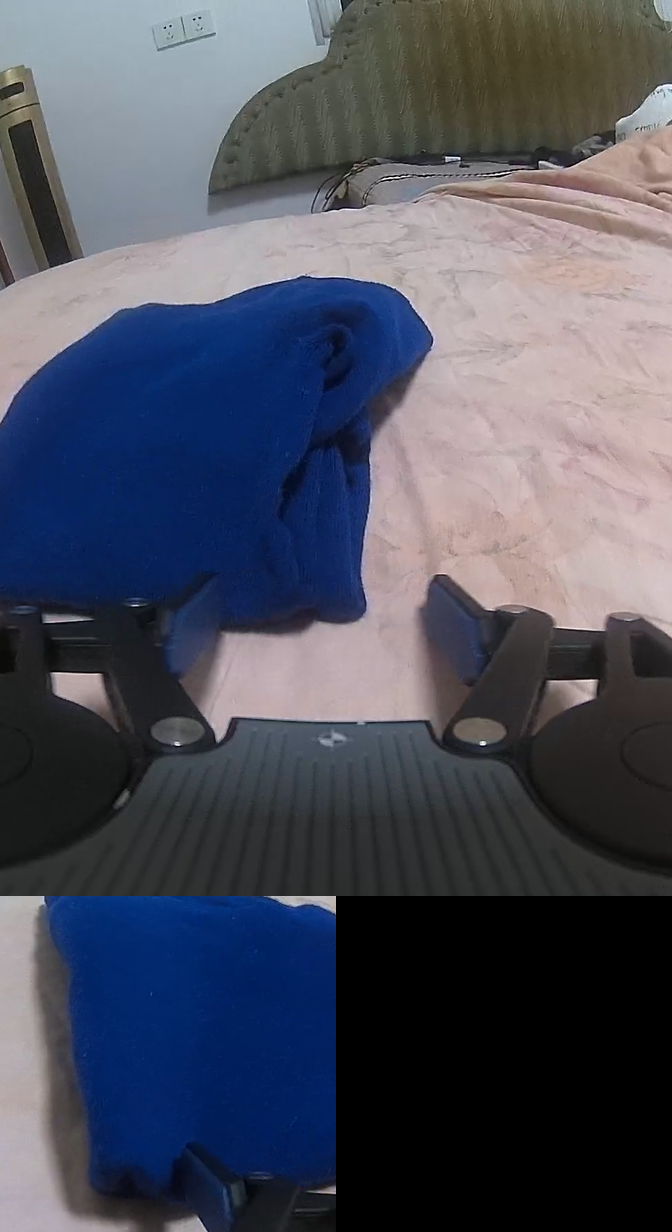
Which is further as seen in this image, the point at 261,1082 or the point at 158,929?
the point at 158,929

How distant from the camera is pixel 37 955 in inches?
11.48

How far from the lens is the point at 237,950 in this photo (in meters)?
0.249

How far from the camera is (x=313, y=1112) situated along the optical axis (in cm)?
18.7

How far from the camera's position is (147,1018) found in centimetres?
19.1

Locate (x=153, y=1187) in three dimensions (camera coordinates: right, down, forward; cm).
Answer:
(-0.4, 3.8, 14.5)

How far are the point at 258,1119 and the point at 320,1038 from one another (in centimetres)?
5.9

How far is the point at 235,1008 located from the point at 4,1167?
12.0cm

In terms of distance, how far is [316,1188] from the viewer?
186mm

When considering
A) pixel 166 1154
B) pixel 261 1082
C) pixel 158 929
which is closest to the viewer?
pixel 166 1154

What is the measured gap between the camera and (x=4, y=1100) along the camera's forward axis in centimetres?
19.6

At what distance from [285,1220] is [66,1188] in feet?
0.339

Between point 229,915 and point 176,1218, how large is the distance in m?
0.189

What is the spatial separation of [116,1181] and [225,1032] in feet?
0.267

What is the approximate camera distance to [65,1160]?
7.04 inches

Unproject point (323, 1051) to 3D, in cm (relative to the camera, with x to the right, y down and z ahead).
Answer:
(7.1, -0.5, 20.8)

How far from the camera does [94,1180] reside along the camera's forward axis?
0.509ft

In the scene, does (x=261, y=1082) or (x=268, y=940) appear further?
(x=268, y=940)

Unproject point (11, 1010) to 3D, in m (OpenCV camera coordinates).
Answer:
(-0.083, -0.028, 0.244)

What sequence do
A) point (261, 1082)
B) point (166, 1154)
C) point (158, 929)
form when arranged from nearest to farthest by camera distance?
point (166, 1154)
point (261, 1082)
point (158, 929)

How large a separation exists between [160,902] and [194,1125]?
170 mm

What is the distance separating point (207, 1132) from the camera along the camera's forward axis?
165 millimetres

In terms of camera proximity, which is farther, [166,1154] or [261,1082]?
[261,1082]
